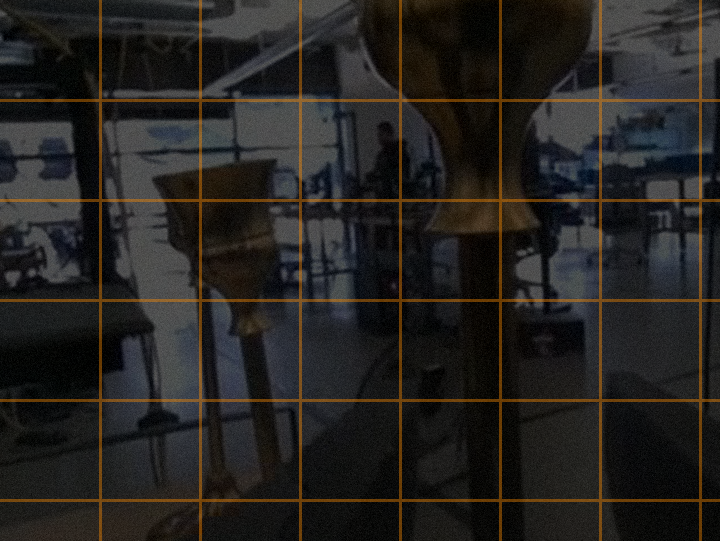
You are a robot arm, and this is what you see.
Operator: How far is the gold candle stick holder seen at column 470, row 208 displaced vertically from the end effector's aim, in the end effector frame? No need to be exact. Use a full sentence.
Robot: Looking through the wrist camera, the vertical separation between the gripper's forward line and the gold candle stick holder seen at column 470, row 208 is 0.04 m up.
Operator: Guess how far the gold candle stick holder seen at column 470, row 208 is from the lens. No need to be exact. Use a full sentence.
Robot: In this image, the depth of the gold candle stick holder seen at column 470, row 208 is roughly 0.07 m.
